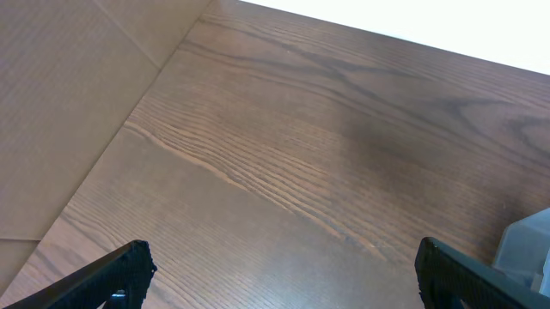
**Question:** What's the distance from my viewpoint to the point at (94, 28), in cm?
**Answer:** In camera coordinates, the point at (94, 28) has a depth of 42.9 centimeters.

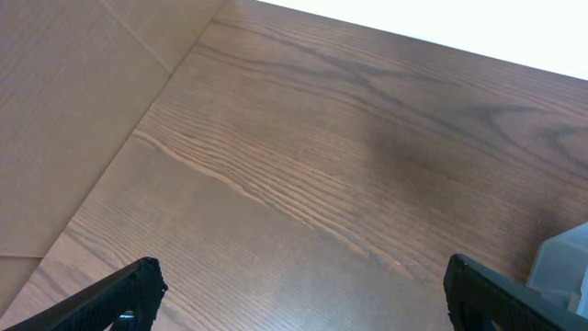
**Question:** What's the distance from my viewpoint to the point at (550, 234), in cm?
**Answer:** In camera coordinates, the point at (550, 234) has a depth of 35.5 centimeters.

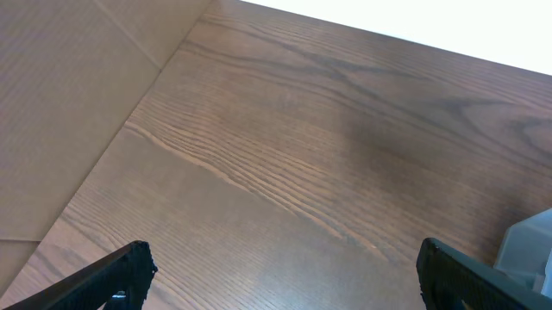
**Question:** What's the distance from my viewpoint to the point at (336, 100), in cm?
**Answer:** In camera coordinates, the point at (336, 100) has a depth of 46.7 centimeters.

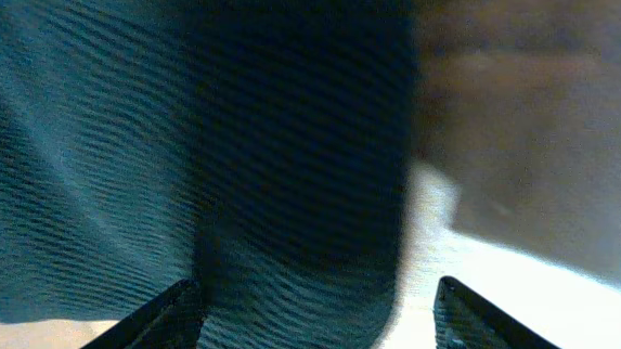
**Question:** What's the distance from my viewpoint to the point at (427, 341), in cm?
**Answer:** In camera coordinates, the point at (427, 341) has a depth of 13.6 centimeters.

